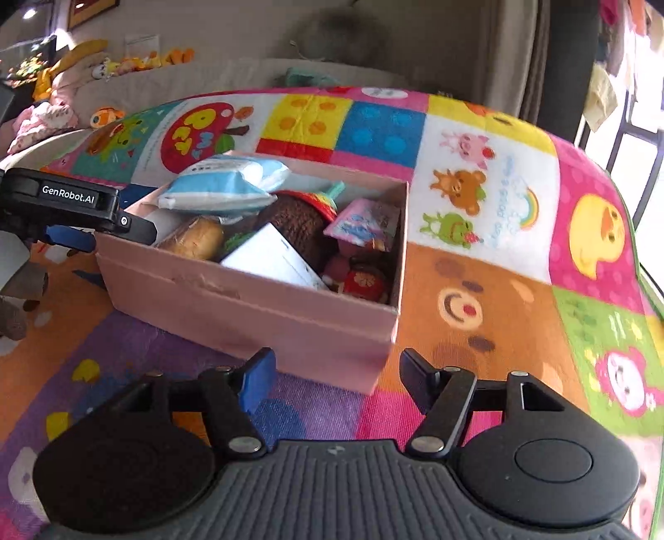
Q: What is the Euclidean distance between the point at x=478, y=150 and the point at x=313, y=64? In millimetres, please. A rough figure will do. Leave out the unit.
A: 828
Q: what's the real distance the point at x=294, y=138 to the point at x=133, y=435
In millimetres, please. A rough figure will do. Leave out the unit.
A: 381
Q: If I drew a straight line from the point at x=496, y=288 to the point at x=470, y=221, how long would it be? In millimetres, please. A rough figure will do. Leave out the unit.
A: 100
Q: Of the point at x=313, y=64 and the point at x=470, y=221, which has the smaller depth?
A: point at x=470, y=221
